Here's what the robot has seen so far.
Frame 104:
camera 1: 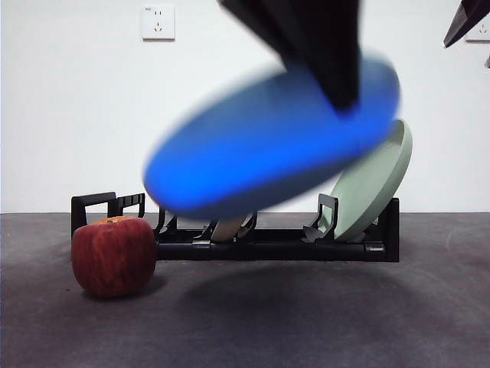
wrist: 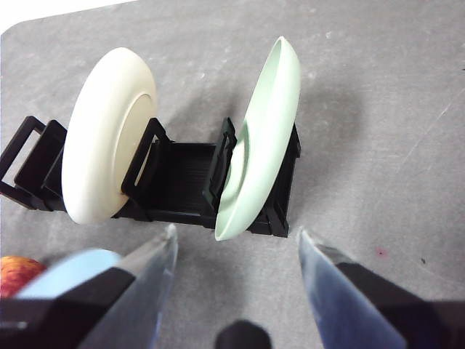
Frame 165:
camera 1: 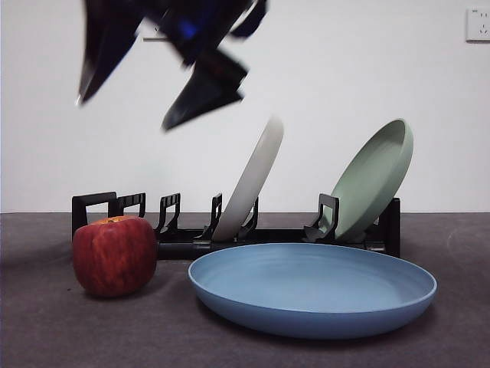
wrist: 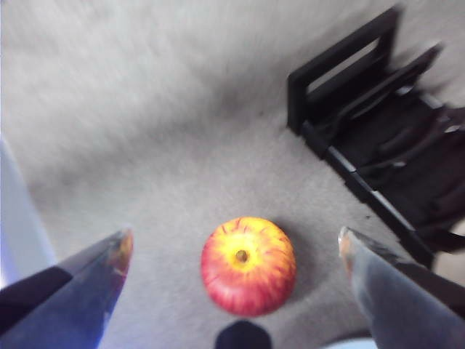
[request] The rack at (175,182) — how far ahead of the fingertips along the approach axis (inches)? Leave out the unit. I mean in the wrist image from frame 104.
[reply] 11.3
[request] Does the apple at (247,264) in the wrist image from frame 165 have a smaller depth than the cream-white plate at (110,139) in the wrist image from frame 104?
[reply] yes
